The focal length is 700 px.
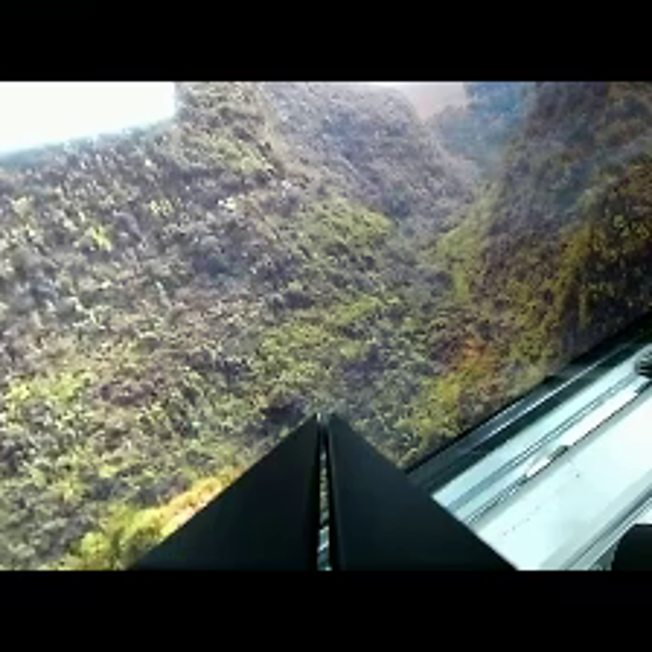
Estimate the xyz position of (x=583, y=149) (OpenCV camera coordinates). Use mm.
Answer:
(260, -174, 650)

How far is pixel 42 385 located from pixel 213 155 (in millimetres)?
179

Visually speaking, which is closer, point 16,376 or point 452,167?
point 16,376

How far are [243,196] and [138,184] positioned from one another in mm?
70

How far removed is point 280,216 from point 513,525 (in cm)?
30.6

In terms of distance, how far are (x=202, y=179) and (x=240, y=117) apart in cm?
5.1

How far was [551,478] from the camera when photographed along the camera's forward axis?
58.6cm

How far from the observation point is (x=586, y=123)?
654 millimetres

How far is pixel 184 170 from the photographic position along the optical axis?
440 mm

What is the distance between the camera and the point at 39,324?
1.292 ft

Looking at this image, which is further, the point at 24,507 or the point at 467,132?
the point at 467,132

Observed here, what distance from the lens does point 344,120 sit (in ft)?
1.66

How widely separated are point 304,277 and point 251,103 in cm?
12.2

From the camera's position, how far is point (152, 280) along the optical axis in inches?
16.90

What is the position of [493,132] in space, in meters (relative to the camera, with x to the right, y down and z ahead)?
(0.160, -0.173, 0.590)

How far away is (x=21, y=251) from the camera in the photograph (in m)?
0.39

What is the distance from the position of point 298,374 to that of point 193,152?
16.1cm

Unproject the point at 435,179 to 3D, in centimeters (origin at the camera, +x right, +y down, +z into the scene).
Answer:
(10.3, -12.5, 55.3)

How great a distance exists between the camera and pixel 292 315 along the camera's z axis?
0.48 metres

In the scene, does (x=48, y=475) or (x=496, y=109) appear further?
(x=496, y=109)

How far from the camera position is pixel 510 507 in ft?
1.84
